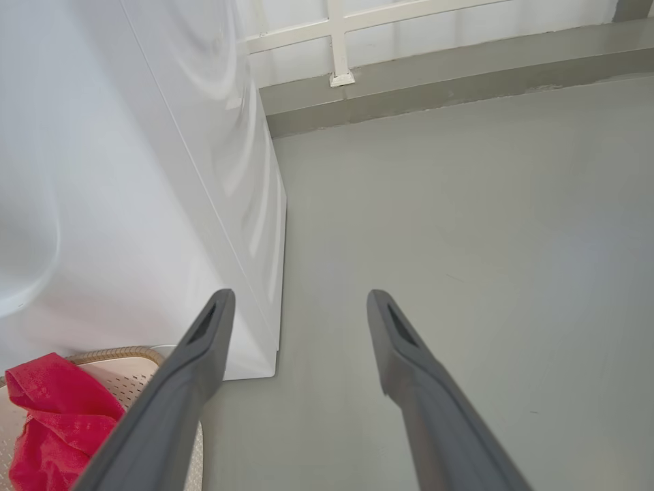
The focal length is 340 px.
**Question:** I need to know: is the machine at (127, 171) over 110 millimeters from the camera?
**Answer:** Yes.

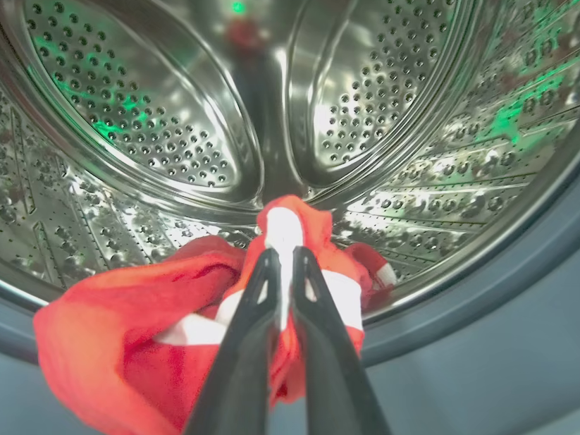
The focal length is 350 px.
**Question:** I need to know: is the spot at pixel (4, 364) over 90 millimeters from the camera?
**Answer:** Yes.

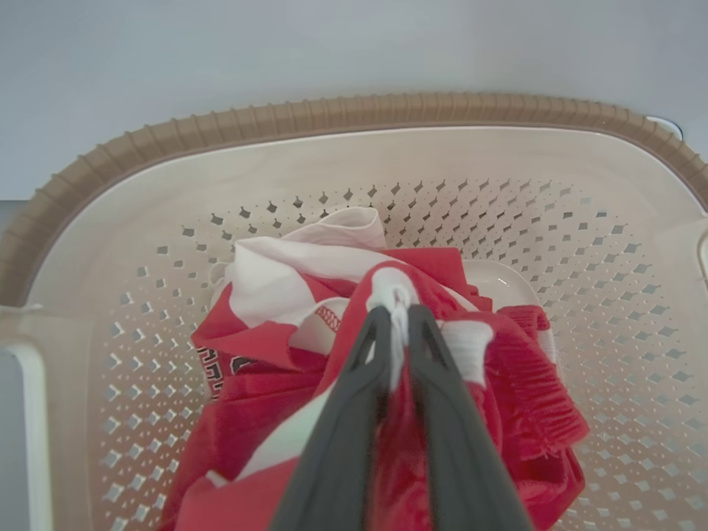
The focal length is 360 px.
**Question:** I need to know: is the spot at pixel (655, 184) over 300 millimeters from the camera?
**Answer:** No.

